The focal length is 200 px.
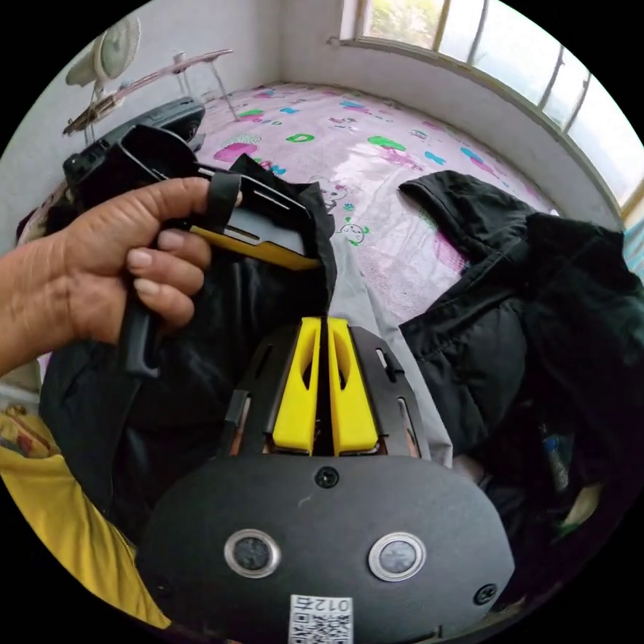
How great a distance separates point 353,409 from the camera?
0.069 m

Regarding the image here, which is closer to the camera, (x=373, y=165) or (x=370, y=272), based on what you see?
(x=370, y=272)

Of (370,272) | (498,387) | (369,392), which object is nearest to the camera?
(369,392)

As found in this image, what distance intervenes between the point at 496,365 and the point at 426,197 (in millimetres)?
388

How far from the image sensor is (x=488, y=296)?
10.37 inches

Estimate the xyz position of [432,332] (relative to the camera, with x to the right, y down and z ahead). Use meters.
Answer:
(0.163, 0.016, 0.277)

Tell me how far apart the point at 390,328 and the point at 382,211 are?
0.286m

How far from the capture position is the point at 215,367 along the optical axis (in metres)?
0.242

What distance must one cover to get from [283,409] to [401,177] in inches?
24.70

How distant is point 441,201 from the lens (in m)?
0.381

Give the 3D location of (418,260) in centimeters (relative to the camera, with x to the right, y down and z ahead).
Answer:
(18.7, -11.8, 35.9)

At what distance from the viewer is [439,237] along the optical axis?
38.7 centimetres

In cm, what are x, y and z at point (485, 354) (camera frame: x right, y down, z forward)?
(22.9, 4.6, 23.0)

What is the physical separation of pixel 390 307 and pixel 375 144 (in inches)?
24.48

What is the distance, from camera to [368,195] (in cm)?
41.5

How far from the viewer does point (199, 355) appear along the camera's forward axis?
24.2 cm

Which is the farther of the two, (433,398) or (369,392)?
(433,398)

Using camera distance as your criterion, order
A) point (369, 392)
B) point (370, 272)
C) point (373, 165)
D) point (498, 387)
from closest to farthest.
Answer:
1. point (369, 392)
2. point (498, 387)
3. point (370, 272)
4. point (373, 165)

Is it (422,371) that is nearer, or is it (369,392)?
(369,392)

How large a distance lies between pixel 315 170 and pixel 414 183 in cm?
25.2

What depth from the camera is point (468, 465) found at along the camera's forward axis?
232 millimetres

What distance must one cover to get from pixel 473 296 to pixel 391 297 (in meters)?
0.137

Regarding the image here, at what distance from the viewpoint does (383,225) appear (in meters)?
0.383
